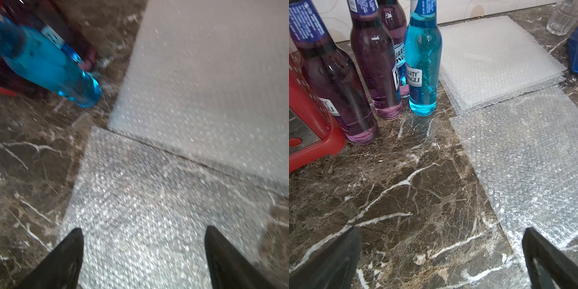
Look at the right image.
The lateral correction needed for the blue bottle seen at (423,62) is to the left.
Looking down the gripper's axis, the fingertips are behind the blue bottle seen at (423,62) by 186 mm.
